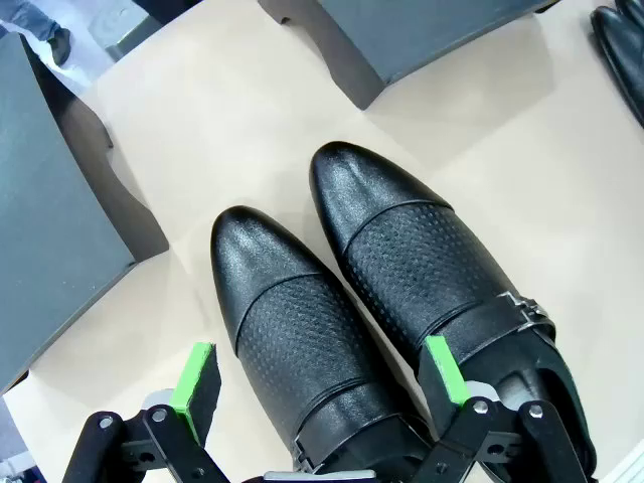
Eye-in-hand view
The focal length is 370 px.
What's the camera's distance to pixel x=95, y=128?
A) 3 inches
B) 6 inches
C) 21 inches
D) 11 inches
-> D)
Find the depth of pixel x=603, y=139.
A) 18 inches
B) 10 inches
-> B)
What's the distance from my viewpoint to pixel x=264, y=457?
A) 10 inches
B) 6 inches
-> A)
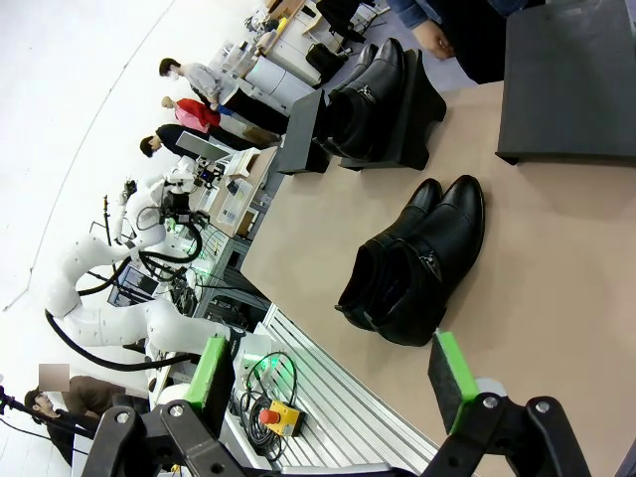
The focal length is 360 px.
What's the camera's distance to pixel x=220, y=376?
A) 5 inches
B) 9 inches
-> A)
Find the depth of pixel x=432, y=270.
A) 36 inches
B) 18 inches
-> B)
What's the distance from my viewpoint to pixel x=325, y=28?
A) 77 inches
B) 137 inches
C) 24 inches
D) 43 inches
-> B)
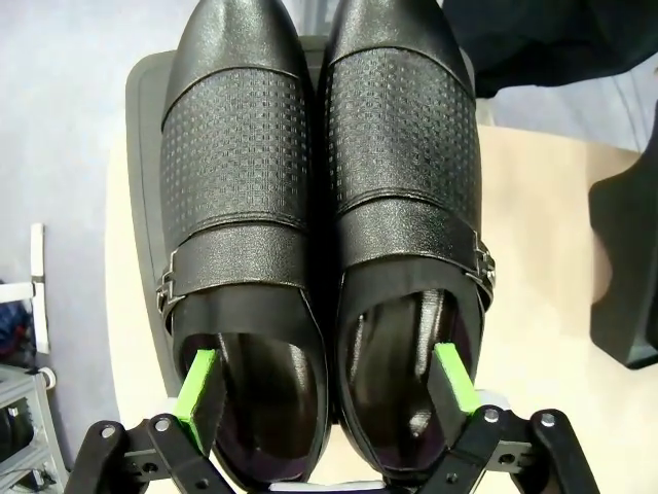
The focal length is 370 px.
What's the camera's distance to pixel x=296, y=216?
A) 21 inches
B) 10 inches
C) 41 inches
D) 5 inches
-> D)
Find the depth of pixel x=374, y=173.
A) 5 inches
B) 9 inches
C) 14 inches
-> A)
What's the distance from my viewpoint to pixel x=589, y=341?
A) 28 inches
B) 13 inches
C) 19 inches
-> B)
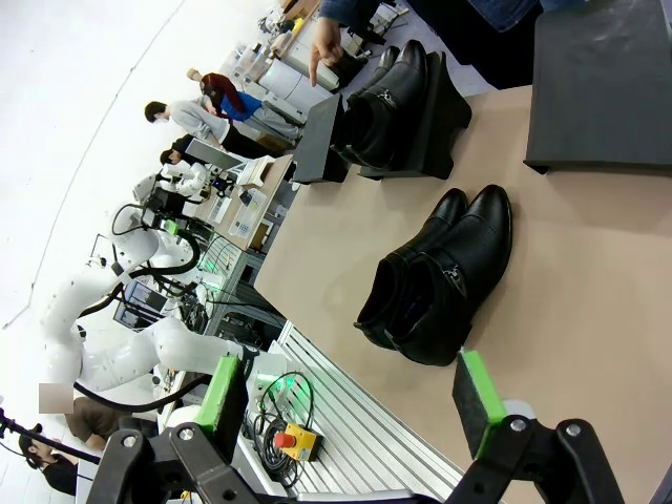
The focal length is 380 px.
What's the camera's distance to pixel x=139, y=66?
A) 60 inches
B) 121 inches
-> B)
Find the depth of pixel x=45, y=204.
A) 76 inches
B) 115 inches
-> B)
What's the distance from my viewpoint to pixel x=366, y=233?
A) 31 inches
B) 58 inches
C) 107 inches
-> A)
